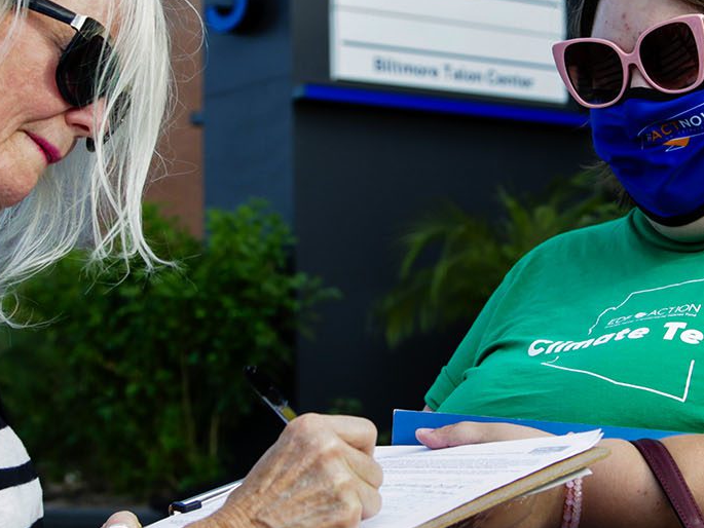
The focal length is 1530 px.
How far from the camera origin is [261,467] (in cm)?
171

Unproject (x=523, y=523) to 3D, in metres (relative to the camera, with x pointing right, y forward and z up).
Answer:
(0.21, 1.92, -0.32)

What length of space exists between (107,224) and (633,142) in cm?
77

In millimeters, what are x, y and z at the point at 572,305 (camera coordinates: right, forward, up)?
(331, 2282, -62)

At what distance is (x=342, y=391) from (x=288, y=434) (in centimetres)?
837

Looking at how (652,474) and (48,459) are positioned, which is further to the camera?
(48,459)

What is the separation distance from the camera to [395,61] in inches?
410

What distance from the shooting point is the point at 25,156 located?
6.24ft

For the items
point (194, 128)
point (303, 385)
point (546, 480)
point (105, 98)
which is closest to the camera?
point (546, 480)

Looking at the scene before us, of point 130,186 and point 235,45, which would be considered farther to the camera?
point 235,45

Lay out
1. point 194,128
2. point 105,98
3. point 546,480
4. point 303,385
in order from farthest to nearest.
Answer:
point 194,128, point 303,385, point 105,98, point 546,480

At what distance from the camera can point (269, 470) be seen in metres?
1.70

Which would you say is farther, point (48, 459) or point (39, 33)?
point (48, 459)

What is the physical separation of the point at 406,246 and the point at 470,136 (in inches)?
39.8

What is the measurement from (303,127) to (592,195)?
1959mm

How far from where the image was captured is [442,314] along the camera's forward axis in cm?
895

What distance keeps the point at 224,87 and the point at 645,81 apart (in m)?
8.58

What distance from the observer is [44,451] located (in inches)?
396

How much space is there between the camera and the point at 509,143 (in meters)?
11.2

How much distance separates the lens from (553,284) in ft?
7.87

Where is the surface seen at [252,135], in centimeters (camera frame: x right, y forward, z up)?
(-67, 1036, 87)

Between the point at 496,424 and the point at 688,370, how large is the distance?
26 centimetres

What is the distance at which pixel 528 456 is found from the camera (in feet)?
5.74
